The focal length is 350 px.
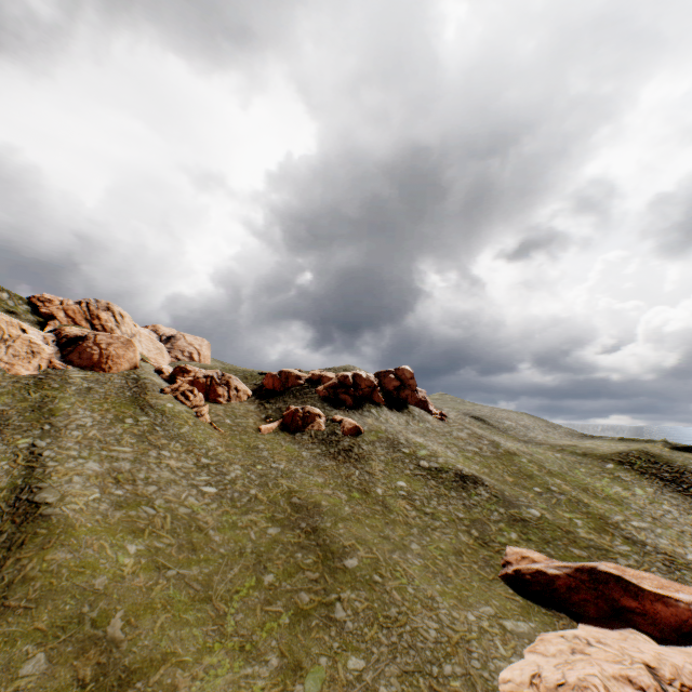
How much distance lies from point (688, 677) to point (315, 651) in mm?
21136

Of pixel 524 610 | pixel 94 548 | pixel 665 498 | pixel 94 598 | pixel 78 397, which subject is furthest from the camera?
pixel 665 498

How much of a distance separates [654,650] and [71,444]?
46.6 m

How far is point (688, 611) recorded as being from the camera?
2516 centimetres

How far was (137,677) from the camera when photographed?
16828 mm

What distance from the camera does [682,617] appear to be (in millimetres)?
24984

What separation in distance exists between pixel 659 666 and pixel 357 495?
23633 millimetres

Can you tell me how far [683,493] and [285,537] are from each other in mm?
54483

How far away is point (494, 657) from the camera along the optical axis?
69.1 ft

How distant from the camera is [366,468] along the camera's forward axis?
136 ft

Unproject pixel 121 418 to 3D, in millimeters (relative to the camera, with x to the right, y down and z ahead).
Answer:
(-25005, 8134, 38562)

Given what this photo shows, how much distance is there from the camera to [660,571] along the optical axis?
31.2 meters

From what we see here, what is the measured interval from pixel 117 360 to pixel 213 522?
108ft

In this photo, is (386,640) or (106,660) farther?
(386,640)

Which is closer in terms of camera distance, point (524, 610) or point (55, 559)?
point (55, 559)

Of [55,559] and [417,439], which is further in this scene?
[417,439]

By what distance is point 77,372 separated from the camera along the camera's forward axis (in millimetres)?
45906

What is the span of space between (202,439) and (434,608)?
96.7 ft

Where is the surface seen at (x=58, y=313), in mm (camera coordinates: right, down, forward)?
(-53307, -6124, 64250)

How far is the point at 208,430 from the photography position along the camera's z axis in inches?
1695

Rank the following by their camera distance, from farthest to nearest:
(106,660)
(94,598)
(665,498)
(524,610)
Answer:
(665,498), (524,610), (94,598), (106,660)

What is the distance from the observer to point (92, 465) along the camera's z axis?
30.1 metres

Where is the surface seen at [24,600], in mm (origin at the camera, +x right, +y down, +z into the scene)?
(-17272, 13672, 18578)
